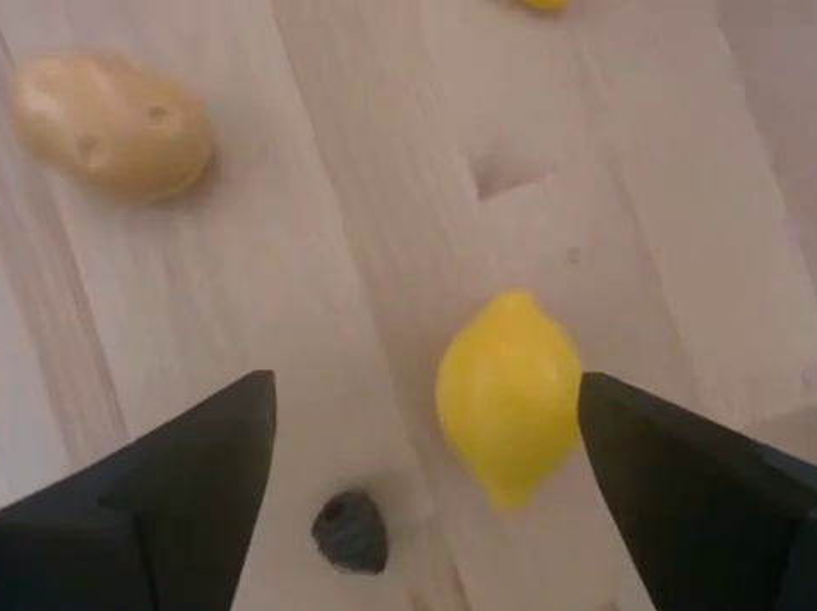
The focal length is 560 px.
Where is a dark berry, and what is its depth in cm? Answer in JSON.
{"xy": [351, 531], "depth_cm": 16.9}
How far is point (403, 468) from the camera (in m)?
0.187
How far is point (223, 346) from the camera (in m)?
0.193
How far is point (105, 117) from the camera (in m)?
0.159
